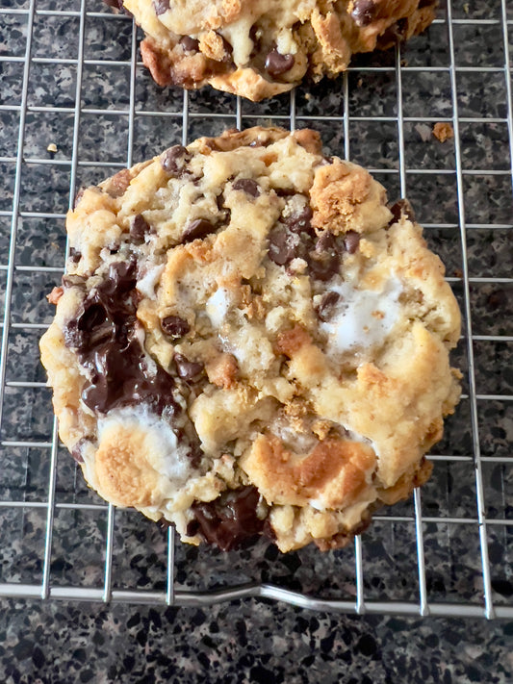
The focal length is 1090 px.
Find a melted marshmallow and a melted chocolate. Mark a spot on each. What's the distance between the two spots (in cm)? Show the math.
Melted marshmallow: pixel (154, 441), depth: about 25.8 cm
Melted chocolate: pixel (115, 348), depth: about 26.0 cm
Gap in the image plane: about 2.4 cm
Depth gap = 26.0 - 25.8 = 0.2 cm
Straight-line distance = sqrt(gap in the image plane^2 + depth gap^2) = sqrt(2.4^2 + 0.2^2) = 2.4 cm
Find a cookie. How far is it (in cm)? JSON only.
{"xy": [251, 341], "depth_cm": 25.9}
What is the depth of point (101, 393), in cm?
25.9
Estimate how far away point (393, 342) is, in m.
0.260
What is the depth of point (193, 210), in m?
0.267
